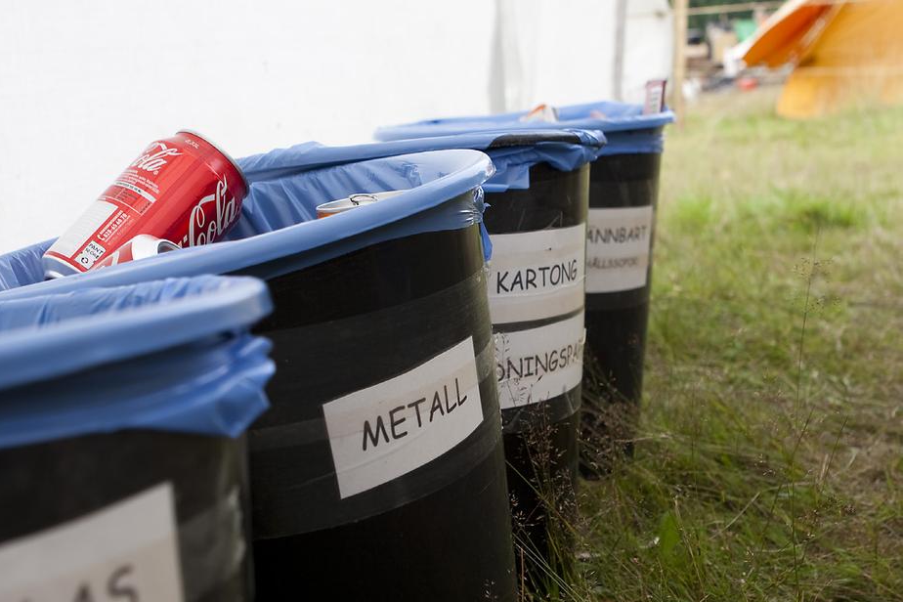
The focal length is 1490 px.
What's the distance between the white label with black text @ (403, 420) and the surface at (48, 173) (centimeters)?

The distance is about 65.1 centimeters.

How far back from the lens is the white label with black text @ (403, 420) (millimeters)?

1153 millimeters from the camera.

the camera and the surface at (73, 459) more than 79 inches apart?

no

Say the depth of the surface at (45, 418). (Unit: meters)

Depth: 0.886 meters.

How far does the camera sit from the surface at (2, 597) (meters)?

Roughly 0.873 meters from the viewpoint.

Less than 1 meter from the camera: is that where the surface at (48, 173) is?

no

